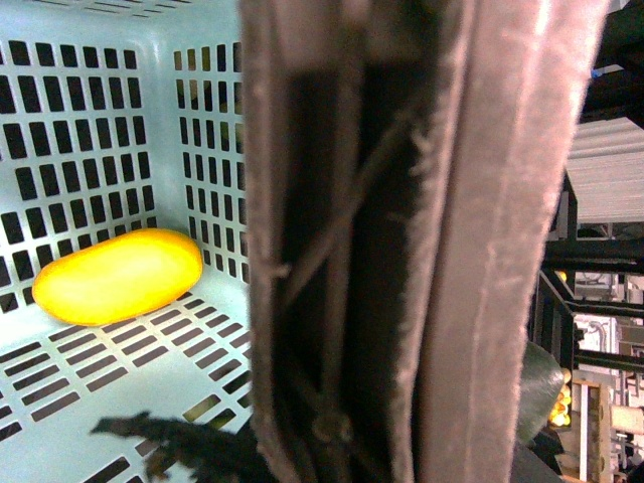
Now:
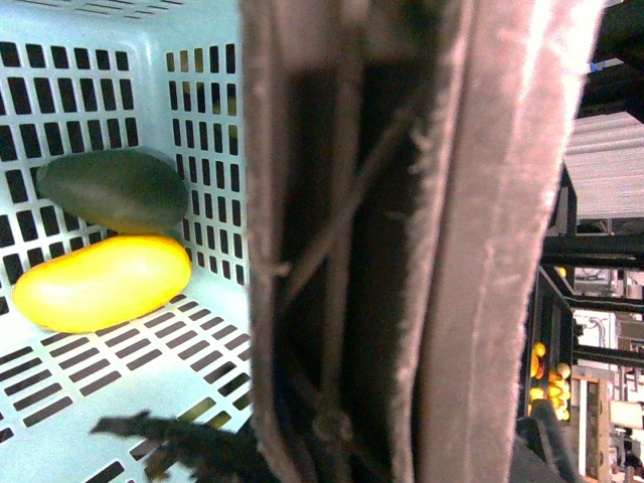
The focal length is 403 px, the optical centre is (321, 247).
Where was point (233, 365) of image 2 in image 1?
[239, 363]
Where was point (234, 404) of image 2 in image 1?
[239, 401]
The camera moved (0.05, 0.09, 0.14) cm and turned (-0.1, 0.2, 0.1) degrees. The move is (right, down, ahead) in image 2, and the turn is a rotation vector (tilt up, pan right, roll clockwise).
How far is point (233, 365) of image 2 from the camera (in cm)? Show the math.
Same point in image 1: (239, 363)
Lens distortion: small
With the camera's turn undone = (239, 363) rotated by (0.1, -0.2, -0.1) degrees = (238, 362)
Disparity in x = 238 − 233 = 5 px, too small to triangulate
Estimated depth ≈ 26.2 cm
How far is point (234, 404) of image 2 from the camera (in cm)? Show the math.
Same point in image 1: (239, 401)
Lens distortion: small
With the camera's turn undone = (239, 401) rotated by (0.1, -0.2, -0.1) degrees = (238, 400)
Disparity in x = 238 − 234 = 4 px, too small to triangulate
Estimated depth ≈ 24.8 cm
